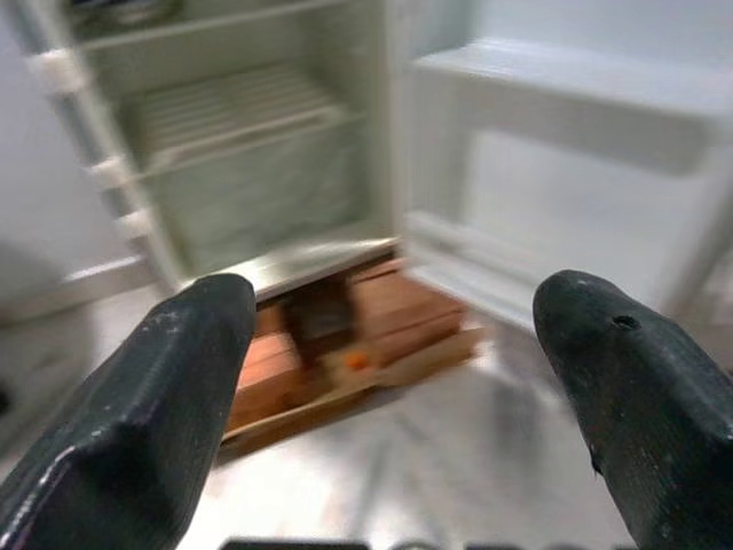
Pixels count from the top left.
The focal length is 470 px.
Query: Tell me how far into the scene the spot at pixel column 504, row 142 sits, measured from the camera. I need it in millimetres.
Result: 570
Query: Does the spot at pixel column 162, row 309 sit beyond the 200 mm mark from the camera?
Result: No.
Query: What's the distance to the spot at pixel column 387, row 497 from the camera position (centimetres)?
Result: 77.4
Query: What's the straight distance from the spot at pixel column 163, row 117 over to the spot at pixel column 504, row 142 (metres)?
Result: 0.565
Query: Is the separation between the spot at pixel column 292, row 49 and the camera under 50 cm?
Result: No.
